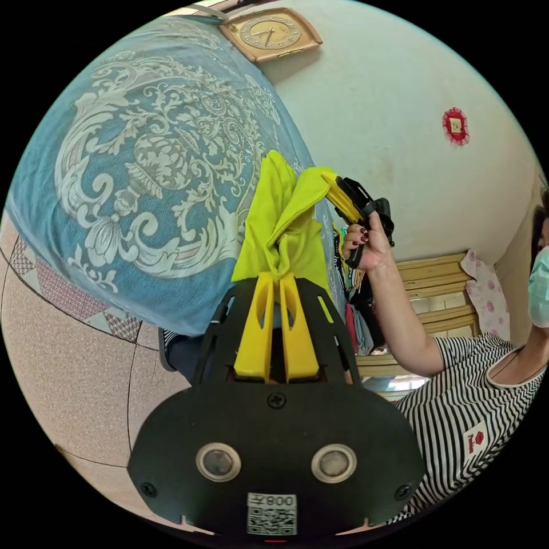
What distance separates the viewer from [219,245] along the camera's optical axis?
0.739ft

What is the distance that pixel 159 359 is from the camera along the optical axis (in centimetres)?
70.6

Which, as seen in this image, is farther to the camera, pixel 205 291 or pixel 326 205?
pixel 326 205

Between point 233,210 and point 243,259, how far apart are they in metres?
0.099

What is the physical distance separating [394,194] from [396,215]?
0.316 meters

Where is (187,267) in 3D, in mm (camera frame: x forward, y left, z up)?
(178, 107, 14)

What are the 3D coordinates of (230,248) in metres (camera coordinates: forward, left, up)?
(0.243, 0.071, 0.048)

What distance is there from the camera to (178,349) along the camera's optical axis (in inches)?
21.58

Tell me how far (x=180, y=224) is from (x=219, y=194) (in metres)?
0.103

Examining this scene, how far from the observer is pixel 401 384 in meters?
1.489

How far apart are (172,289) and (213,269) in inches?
2.43

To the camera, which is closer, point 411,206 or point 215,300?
point 215,300

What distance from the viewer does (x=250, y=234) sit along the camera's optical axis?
0.264 metres

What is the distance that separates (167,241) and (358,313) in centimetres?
193.5

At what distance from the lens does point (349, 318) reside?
1.688 metres

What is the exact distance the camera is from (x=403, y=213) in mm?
1378

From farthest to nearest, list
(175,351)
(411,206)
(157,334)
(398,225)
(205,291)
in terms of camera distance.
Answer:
(398,225)
(411,206)
(157,334)
(175,351)
(205,291)

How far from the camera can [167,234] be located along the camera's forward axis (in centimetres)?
15.3

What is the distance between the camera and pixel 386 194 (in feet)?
4.104

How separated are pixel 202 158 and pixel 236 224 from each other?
13.0cm

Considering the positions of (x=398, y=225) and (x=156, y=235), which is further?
(x=398, y=225)

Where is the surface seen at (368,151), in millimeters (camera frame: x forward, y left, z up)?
(936, -759, 1048)

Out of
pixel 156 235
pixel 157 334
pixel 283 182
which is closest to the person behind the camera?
pixel 156 235
